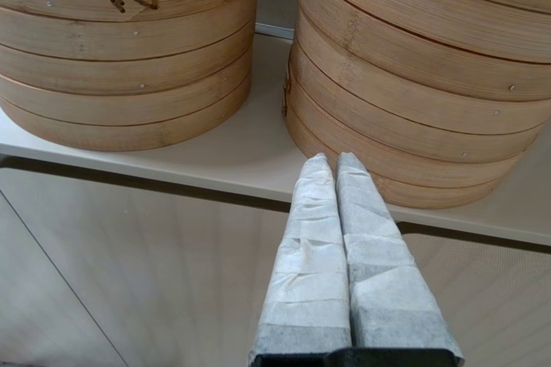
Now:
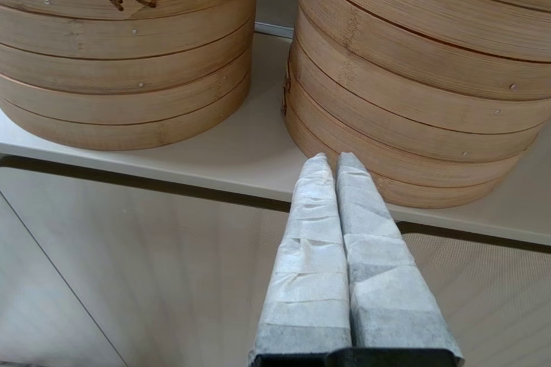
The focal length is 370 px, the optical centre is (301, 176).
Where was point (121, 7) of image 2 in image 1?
[123, 9]
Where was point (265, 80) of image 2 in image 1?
[266, 81]
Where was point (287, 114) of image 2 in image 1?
[288, 115]
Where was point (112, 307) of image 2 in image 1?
[112, 308]
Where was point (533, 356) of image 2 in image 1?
[533, 356]
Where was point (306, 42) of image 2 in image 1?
[306, 43]
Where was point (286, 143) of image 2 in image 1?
[287, 144]
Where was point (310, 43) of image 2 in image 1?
[310, 45]
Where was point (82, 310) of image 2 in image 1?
[83, 310]
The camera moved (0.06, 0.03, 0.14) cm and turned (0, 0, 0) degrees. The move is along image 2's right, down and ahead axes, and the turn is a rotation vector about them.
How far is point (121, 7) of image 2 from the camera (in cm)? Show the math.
Match in image 1: (123, 9)
Lens distortion: small
Without the rotation = (123, 9) rotated by (0, 0, 0) degrees = (123, 9)
Disparity in x = 123 - 121 = 2 px, too small to triangulate
Depth by eye ~ 26.8 cm
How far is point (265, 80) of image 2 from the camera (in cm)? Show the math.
Match in image 1: (266, 81)
Lens distortion: small
Without the rotation = (266, 81) rotated by (0, 0, 0) degrees = (266, 81)
Disparity in x = 266 - 265 = 1 px, too small to triangulate
Depth by eye ~ 48.1 cm
